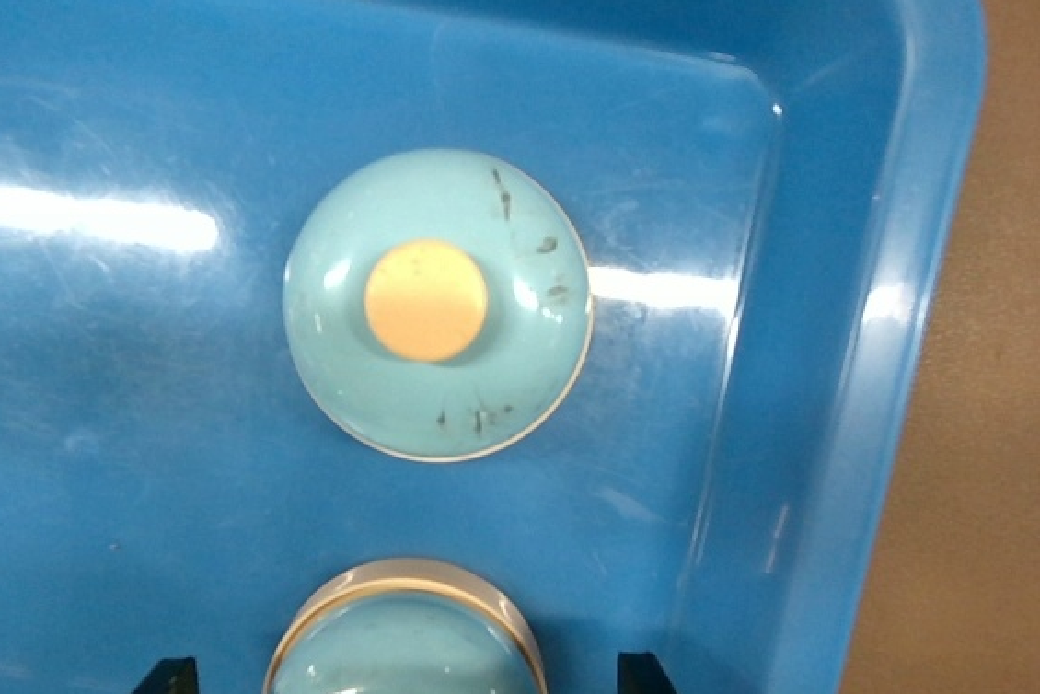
the light blue bell grip opening:
5.6 cm
direct distance the light blue bell located at x=437, y=306–the blue tray located at x=893, y=332:
8.4 cm
